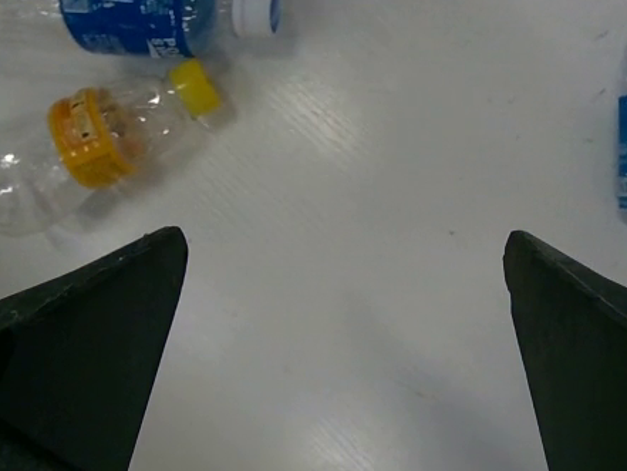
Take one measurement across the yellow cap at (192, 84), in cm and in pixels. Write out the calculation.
True span: about 3.2 cm
Edge pixels: (179, 64), (209, 111)
Span in pixels = sqrt((209 - 179)^2 + (111 - 64)^2) = 56 px
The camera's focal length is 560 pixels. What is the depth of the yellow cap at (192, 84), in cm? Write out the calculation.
Depth = focal length * true span / span in pixels = 560 * 3.2 / 56 = 32.0 cm
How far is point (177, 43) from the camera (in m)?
0.314
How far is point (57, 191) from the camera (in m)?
0.323
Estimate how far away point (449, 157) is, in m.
0.340
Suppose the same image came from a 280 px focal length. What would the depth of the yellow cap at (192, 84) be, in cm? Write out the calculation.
Depth = focal length * true span / span in pixels = 280 * 3.2 / 56 = 16.0 cm
